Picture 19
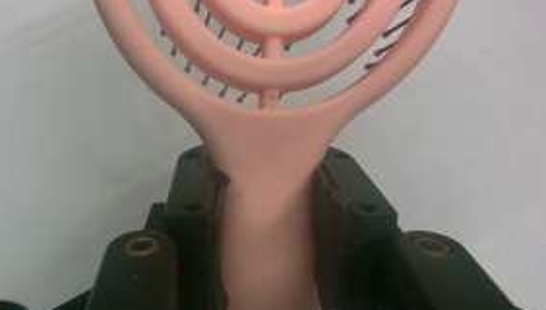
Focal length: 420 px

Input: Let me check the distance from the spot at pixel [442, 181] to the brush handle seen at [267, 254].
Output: The segment joining the spot at pixel [442, 181] and the brush handle seen at [267, 254] has a length of 11.9 cm.
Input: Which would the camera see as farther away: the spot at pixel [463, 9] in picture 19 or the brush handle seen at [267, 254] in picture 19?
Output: From the camera's viewpoint, the farther of the spot at pixel [463, 9] in picture 19 and the brush handle seen at [267, 254] in picture 19 is the spot at pixel [463, 9] in picture 19.
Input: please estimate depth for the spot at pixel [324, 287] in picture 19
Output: The scene depth at the spot at pixel [324, 287] in picture 19 is 8.6 cm.
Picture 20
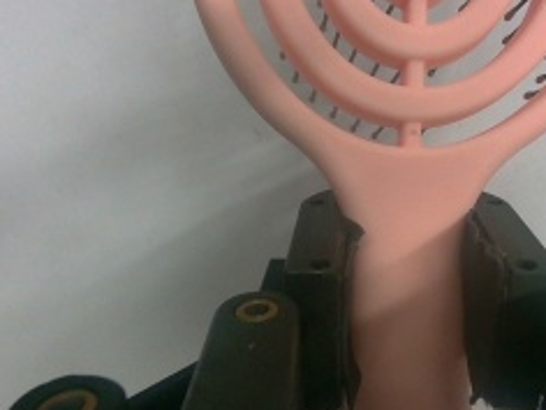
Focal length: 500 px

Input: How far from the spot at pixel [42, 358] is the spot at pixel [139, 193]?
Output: A straight line from the spot at pixel [139, 193] to the spot at pixel [42, 358] would be 5.2 cm long.
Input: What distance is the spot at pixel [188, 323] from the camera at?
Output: As far as I can tell, the spot at pixel [188, 323] is 14.5 cm from the camera.
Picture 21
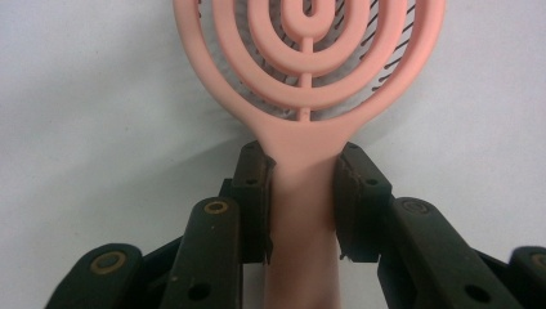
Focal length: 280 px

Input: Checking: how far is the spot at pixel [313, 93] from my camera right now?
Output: The spot at pixel [313, 93] has a depth from the camera of 7.3 cm.
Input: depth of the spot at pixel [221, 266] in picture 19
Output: Looking through the camera, the spot at pixel [221, 266] in picture 19 is about 8.6 cm away.
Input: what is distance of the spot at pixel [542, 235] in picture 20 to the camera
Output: The distance between the camera and the spot at pixel [542, 235] in picture 20 comes out to 13.7 cm.
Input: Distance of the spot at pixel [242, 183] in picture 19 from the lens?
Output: Measured from the camera, the spot at pixel [242, 183] in picture 19 is 8.8 cm away.
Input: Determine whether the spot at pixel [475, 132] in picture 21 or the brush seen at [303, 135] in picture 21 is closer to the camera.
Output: Looking at the spot at pixel [475, 132] in picture 21 and the brush seen at [303, 135] in picture 21, the camera sits closer to the brush seen at [303, 135] in picture 21.
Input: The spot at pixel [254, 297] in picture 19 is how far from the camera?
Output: The distance between the camera and the spot at pixel [254, 297] in picture 19 comes out to 8.4 cm.
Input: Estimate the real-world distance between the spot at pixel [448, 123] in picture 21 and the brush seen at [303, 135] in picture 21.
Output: Going straight from the spot at pixel [448, 123] in picture 21 to the brush seen at [303, 135] in picture 21 covers 7.0 cm.
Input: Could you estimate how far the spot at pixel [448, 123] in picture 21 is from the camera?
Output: The depth of the spot at pixel [448, 123] in picture 21 is 11.0 cm.
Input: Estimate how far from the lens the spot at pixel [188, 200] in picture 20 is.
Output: The spot at pixel [188, 200] in picture 20 has a depth from the camera of 15.2 cm.
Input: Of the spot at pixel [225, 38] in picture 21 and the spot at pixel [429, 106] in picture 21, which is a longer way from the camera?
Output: Of the pair the spot at pixel [225, 38] in picture 21 and the spot at pixel [429, 106] in picture 21, the one farther out is the spot at pixel [429, 106] in picture 21.
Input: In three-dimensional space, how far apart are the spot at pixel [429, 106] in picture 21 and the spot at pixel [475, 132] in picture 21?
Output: Taking depth into account, the spot at pixel [429, 106] in picture 21 and the spot at pixel [475, 132] in picture 21 are 2.2 cm apart.
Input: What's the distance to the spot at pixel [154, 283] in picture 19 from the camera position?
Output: Seen from the camera, the spot at pixel [154, 283] in picture 19 lies at a depth of 6.1 cm.
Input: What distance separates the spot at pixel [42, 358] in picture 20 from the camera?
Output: Along the camera's viewing axis, the spot at pixel [42, 358] in picture 20 is 14.8 cm out.
